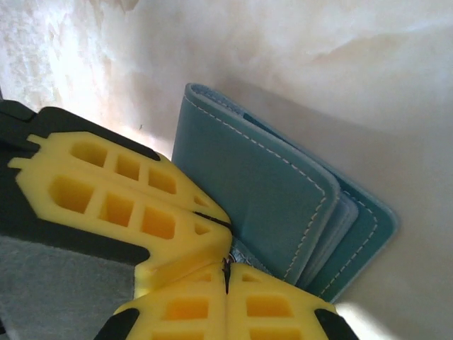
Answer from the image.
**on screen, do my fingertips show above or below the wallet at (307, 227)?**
Below.

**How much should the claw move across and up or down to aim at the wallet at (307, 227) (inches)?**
0.8 inches right / 1.1 inches up.

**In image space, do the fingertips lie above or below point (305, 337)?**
Above.

